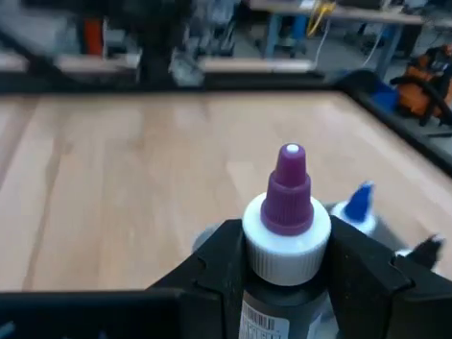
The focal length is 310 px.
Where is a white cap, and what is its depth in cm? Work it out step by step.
Location: (284, 255)
Edge pixels: (246, 236), (325, 244)
Size in pixels = √((325 - 246)² + (244 - 236)²) = 79 px
True size ≈ 2.3 cm
Depth = focal length × true size / size in pixels = 310 × 2.3 / 79 = 9.0 cm
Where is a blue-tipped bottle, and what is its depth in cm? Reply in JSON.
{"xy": [352, 210], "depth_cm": 18.2}
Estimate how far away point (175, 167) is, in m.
0.371
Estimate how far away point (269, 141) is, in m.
0.449
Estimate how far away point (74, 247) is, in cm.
26.5
